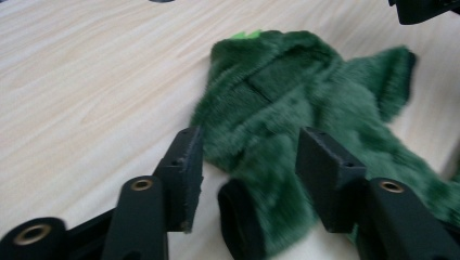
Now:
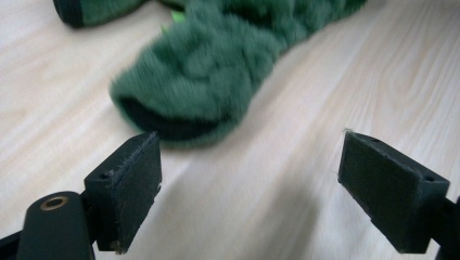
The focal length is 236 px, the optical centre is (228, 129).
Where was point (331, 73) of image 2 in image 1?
out of view
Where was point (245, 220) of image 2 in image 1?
out of view
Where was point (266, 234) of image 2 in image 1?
out of view
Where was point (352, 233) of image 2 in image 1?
out of view
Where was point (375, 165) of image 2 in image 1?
on the gripper
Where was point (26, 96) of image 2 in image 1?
out of view
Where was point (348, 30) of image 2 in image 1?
out of view
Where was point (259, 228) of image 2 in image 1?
out of view
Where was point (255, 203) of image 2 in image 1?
out of view
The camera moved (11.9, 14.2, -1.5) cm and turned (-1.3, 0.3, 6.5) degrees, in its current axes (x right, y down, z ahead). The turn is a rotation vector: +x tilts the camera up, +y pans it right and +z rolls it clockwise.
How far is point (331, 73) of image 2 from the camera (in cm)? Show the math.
Same point in image 1: out of view, so can't triangulate
Depth by eye ≈ 15.1 cm
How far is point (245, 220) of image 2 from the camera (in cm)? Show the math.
Same point in image 1: out of view, so can't triangulate
Depth by eye ≈ 10.6 cm
